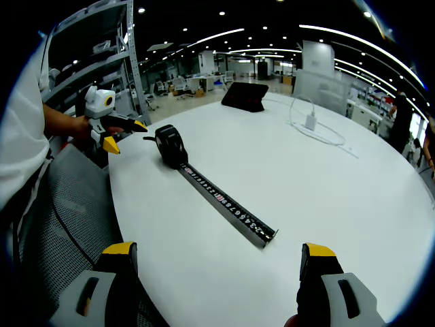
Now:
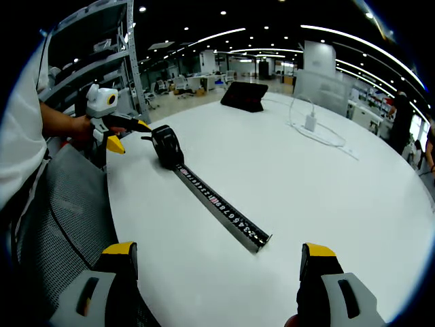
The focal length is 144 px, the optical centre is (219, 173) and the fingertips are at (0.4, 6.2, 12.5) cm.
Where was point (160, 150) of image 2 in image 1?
[164, 149]
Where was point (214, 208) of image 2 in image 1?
[220, 206]
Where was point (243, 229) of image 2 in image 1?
[250, 225]
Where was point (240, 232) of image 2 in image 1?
[246, 228]
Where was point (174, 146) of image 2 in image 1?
[178, 146]
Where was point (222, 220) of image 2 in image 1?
[228, 217]
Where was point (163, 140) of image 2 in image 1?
[167, 139]
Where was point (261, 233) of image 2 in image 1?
[267, 229]
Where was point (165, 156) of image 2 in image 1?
[169, 155]
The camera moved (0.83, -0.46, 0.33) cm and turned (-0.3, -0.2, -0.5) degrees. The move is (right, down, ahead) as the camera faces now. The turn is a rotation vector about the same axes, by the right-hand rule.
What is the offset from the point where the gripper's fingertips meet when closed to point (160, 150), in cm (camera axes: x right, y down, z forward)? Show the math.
Same point in image 1: (164, 149)
Lens distortion: small
With the camera's turn undone = (164, 149) rotated by (0.3, 0.2, 0.5) degrees = (165, 148)
Parallax in x = 165 - 160 = 5 px, too small to triangulate
Estimated depth ≈ 28.3 cm
Right of the camera ≈ -12.4 cm
Down from the camera ≈ -5.0 cm
From the fingertips = (right, down, depth) - fingertips = (-12.4, -5.0, 28.3) - (0.4, 6.2, 12.5) = (-12.8, -11.2, 15.8) cm
Between the fingers? no
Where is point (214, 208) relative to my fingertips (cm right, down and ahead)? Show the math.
Same point in image 1: (220, 206)
Lens distortion: small
With the camera's turn undone = (220, 206) rotated by (0.3, 0.2, 0.5) degrees = (220, 205)
Parallax in x = 220 - 214 = 6 px, too small to triangulate
Estimated depth ≈ 21.0 cm
Right of the camera = (x - centre x) * depth / focal length = (214 - 219) * 21.0 / 144 = -0.7 cm
Down from the camera = (y - centre y) * depth / focal length = (208 - 173) * 21.0 / 144 = 5.1 cm
From the fingertips = (right, down, depth) - fingertips = (-0.7, 5.1, 21.0) - (0.4, 6.2, 12.5) = (-1.1, -1.1, 8.5) cm
Between the fingers? no
